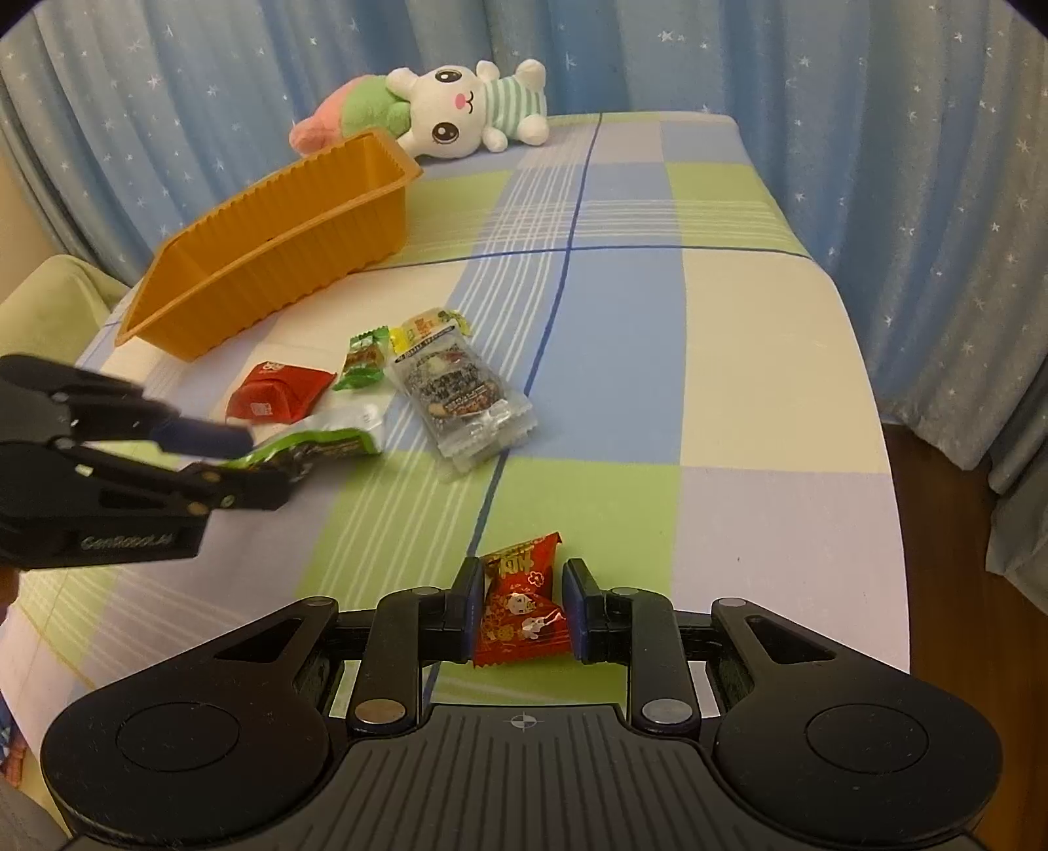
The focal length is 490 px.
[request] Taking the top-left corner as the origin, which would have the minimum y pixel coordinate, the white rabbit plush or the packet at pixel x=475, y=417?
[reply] the white rabbit plush
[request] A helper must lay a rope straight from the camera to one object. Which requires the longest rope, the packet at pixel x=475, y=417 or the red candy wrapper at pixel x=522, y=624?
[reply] the packet
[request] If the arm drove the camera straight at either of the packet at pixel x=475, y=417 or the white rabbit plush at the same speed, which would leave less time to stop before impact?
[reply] the packet
